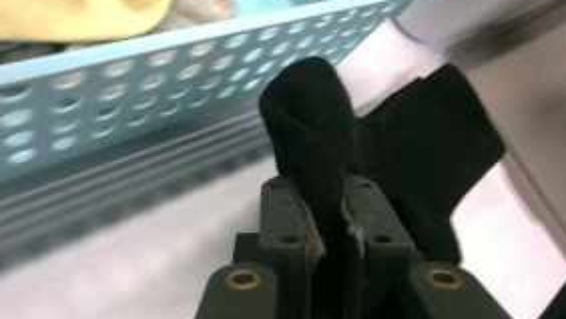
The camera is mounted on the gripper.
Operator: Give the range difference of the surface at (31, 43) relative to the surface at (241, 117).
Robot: -5.9 cm
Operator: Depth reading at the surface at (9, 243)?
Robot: 16.1 cm
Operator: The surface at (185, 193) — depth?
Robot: 20.1 cm
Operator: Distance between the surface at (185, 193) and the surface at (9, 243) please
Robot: 7.2 cm
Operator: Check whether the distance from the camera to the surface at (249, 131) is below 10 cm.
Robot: no
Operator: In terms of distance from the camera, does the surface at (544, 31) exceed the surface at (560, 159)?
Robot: yes
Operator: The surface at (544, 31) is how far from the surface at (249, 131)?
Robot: 34.4 cm
